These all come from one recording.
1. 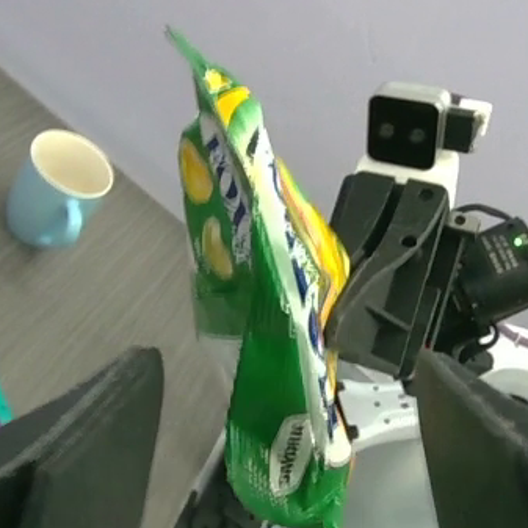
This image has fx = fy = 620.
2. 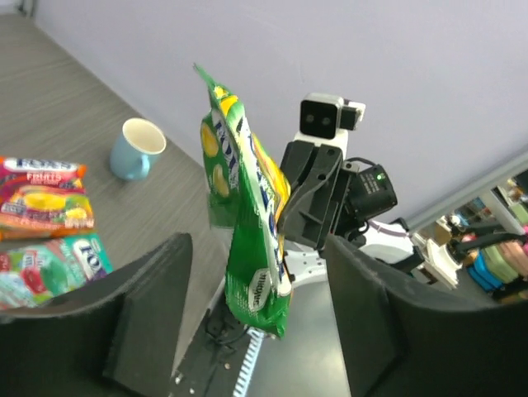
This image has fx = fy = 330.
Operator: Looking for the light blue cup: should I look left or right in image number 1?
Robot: Left.
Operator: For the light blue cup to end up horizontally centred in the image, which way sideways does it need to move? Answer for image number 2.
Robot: Right.
